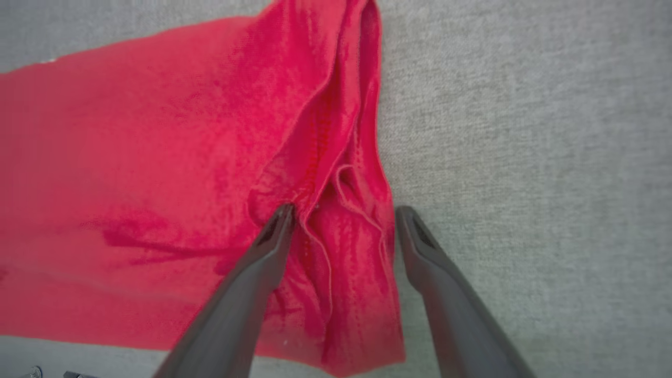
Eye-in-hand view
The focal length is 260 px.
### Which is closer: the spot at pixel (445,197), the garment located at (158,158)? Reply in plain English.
I'd say the spot at pixel (445,197).

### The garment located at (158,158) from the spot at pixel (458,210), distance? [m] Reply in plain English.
0.125 m or so.

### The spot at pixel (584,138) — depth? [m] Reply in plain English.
0.079 m.

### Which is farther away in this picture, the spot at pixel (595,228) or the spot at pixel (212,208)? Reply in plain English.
The more distant is the spot at pixel (212,208).

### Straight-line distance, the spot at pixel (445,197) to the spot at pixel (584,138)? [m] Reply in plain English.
0.046 m or so.

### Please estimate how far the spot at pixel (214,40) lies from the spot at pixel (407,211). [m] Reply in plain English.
approx 0.097 m

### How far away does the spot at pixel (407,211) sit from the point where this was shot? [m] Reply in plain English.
0.092 m.

